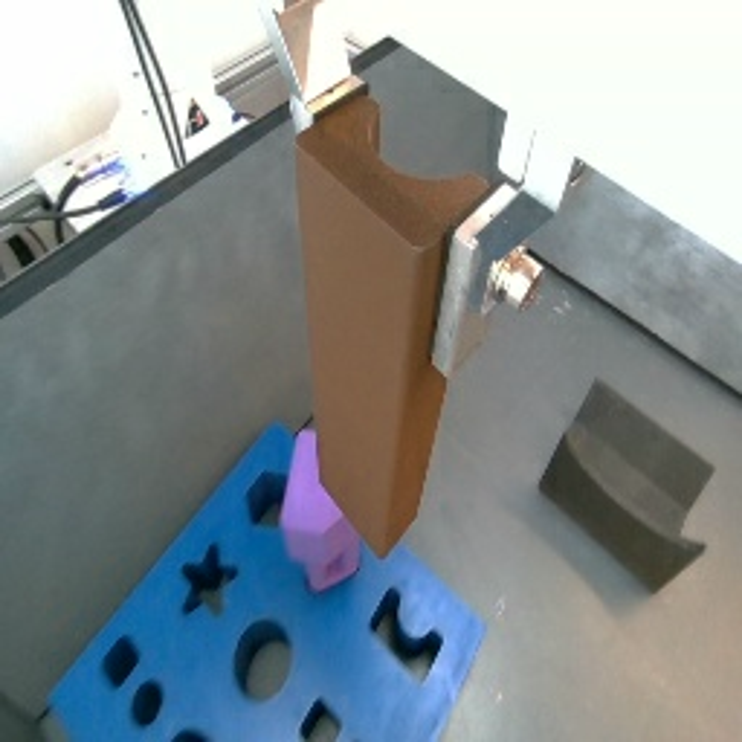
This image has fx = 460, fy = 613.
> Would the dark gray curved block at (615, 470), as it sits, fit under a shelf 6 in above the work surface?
Yep
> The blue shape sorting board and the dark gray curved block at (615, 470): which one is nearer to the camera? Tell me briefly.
Should be the blue shape sorting board.
